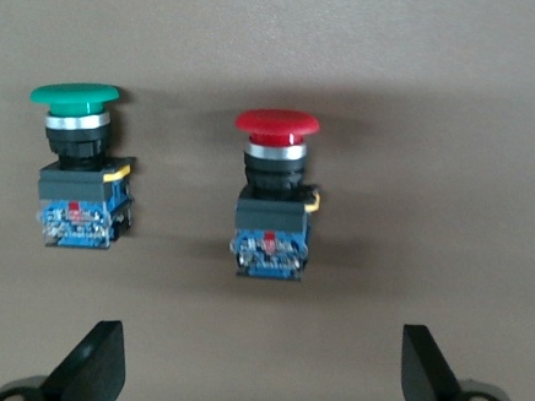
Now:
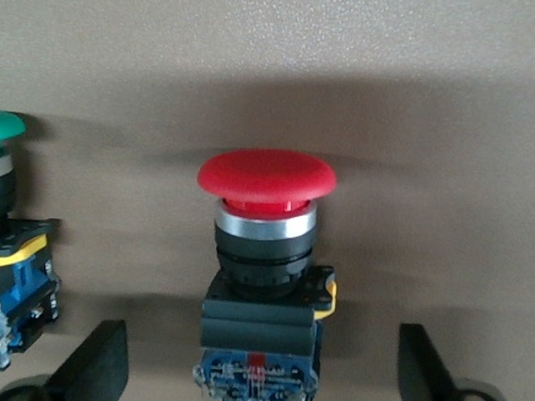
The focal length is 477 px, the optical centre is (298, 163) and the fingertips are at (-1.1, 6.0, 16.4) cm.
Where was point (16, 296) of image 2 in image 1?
[112, 203]
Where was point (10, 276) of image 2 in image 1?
[110, 189]
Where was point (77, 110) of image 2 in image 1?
[151, 84]
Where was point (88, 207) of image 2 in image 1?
[155, 149]
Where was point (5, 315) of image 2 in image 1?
[109, 213]
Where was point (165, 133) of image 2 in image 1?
[209, 99]
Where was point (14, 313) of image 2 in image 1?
[112, 213]
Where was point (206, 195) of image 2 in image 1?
[238, 135]
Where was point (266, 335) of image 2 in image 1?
[276, 220]
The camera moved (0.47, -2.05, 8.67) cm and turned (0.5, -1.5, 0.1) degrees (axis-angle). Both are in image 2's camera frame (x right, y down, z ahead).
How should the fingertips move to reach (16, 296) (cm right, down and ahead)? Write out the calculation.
Same point in image 1: (112, 203)
Lens distortion: small
Corrected for the turn = (112, 203) rotated by (-0.5, 1.5, -0.1) degrees = (126, 207)
Shift in x = 126 − 16 = 110 px
Pixels from centre = 126 − 298 = -172 px
Depth = (focal length × move right − pixels from centre × move ahead) / shift = (477 × 0.47 − (-172) × 8.67) / 110 = (224.19 − (-1491.24)) / 110 = 1715.43 / 110 = 15.6 cm
Right of the camera ≈ -9.4 cm
Down from the camera ≈ 4.4 cm
From the fingertips = (right, down, depth) − fingertips = (-9.4, 4.4, 15.6) − (-1.1, 6.0, 16.4) = (-8.3, -1.6, -0.8) cm
Between the fingers? no
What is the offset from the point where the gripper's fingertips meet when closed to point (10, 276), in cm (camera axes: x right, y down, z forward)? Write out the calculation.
Same point in image 1: (110, 189)
Lens distortion: small
Corrected for the turn = (110, 189) rotated by (-0.5, 1.5, -0.1) degrees = (124, 193)
Shift in x = 124 − 10 = 114 px
Pixels from centre = 124 − 298 = -174 px
Depth = (focal length × move right − pixels from centre × move ahead) / shift = (477 × 0.47 − (-174) × 8.67) / 114 = (224.19 − (-1508.58)) / 114 = 1732.77 / 114 = 15.2 cm
Right of the camera = (x − centre x) × depth / focal length = (10 − 298) × 15.2 / 477 = -9.2 cm
Down from the camera = (y − centre y) × depth / focal length = (276 − 163) × 15.2 / 477 = 3.6 cm
From the fingertips = (right, down, depth) − fingertips = (-9.2, 3.6, 15.2) − (-1.1, 6.0, 16.4) = (-8.1, -2.4, -1.2) cm
Between the fingers? no
